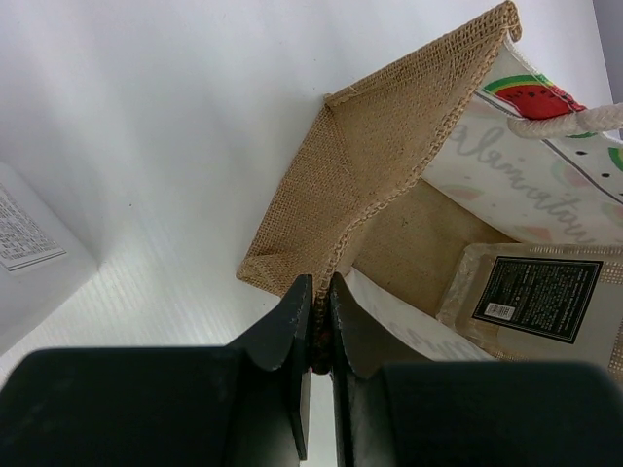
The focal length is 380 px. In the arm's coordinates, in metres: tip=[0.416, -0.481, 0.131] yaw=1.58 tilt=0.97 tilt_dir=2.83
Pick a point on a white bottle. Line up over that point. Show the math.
White bottle: pixel (46, 263)
Where the gripper would land: (259, 270)
Error right in the picture: about -0.096 m
Error up in the picture: about 0.009 m
Picture right, in the arm's axes = (cos(yaw), sin(yaw)) = (cos(1.58), sin(1.58)) = (-0.009, 1.000)
Picture up, in the arm's axes = (-sin(yaw), cos(yaw)) = (-1.000, -0.009)
Move = error right * picture right + error up * picture up = -0.096 * (-0.009, 1.000) + 0.009 * (-1.000, -0.009) = (-0.008, -0.096) m
New position = tip + move = (0.416, -0.481) + (-0.008, -0.096) = (0.408, -0.577) m
Distance to move = sqrt((-0.008)^2 + (-0.096)^2) = 0.096 m
Lined up to begin with (within 0.02 m)? 0.096 >= 0.02, so no
